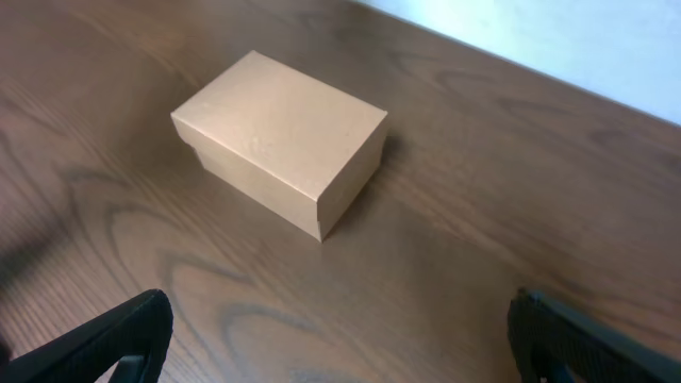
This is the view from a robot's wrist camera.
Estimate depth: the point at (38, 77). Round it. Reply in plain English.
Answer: About 56 cm.
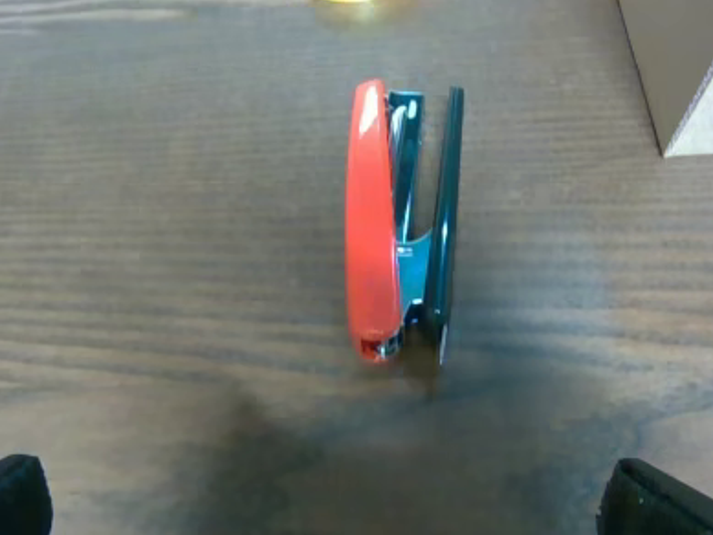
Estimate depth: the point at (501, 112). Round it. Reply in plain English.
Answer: About 23 cm.
